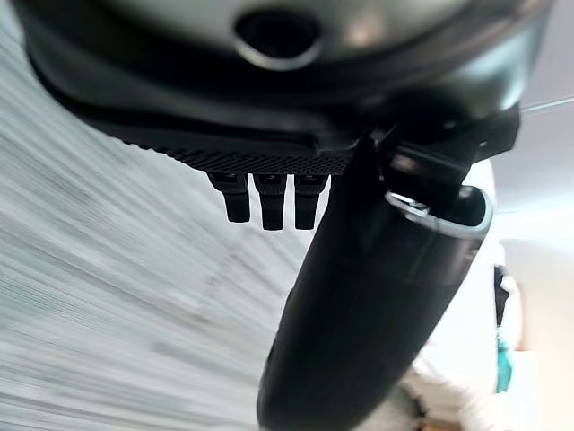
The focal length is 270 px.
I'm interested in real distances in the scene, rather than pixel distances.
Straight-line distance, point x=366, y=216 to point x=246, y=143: 3.2 cm.
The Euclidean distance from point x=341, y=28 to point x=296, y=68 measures 0.9 cm.
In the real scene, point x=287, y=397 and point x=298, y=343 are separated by 1.7 cm, point to point.
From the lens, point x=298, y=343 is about 6.7 cm away.
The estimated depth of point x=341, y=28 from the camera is 4.2 cm.
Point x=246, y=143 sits 6.2 cm from the camera.
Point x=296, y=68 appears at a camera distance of 4.7 cm.
